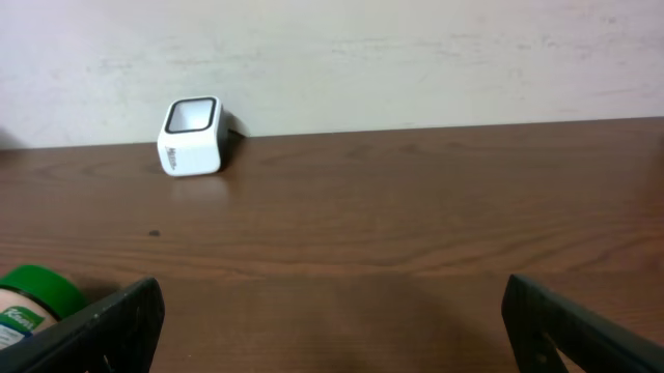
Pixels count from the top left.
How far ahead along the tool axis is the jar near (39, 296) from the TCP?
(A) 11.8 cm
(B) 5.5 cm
A
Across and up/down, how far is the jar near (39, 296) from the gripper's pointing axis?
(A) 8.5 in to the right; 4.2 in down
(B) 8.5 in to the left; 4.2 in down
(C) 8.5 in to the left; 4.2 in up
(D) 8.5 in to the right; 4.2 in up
B
